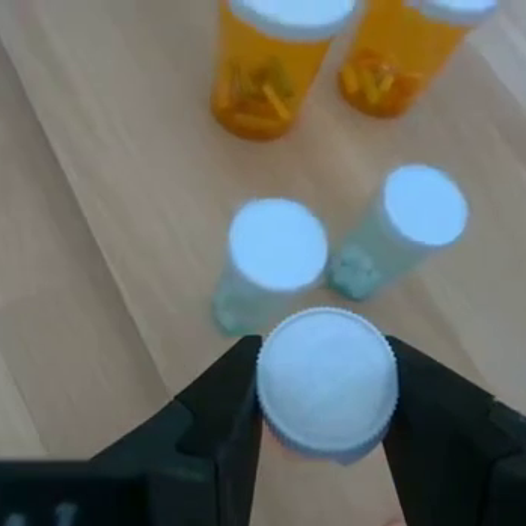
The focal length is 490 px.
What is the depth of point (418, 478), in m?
0.086
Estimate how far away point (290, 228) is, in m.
0.127
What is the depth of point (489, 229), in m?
0.221
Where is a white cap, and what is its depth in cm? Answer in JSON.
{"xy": [326, 360], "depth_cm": 8.7}
